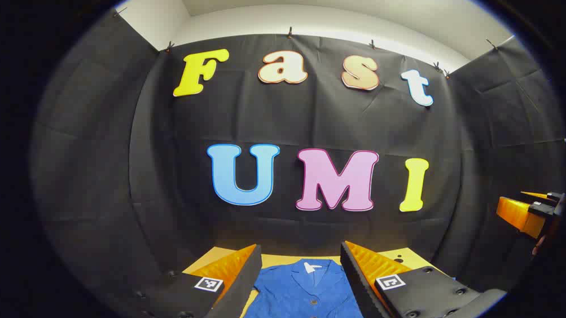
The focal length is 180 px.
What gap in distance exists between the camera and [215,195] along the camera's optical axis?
2.734 ft

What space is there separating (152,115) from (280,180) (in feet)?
2.763

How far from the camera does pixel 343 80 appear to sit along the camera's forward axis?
777 millimetres

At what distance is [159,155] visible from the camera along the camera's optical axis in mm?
825

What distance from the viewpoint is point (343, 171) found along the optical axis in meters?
0.770

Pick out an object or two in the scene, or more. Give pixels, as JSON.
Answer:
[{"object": "blue buttoned shirt", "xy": [306, 309]}, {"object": "yellow table", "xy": [407, 257]}]

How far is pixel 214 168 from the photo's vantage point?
81.5cm

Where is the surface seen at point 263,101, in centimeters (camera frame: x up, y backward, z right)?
(30.4, -80.3, -9.6)

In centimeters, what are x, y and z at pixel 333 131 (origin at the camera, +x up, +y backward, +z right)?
(14.3, -78.5, 22.5)

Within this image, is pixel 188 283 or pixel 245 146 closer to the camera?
pixel 188 283

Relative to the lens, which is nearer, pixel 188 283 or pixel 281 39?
pixel 188 283

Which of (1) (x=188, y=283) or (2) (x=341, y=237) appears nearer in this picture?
(1) (x=188, y=283)

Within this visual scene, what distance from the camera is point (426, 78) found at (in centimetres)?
73.1

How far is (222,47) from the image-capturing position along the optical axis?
81.9 cm

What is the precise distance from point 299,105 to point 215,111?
16.07 inches

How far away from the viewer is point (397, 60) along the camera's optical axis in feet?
2.504

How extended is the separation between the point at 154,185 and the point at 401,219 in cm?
134.1

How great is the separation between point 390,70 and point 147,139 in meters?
1.411
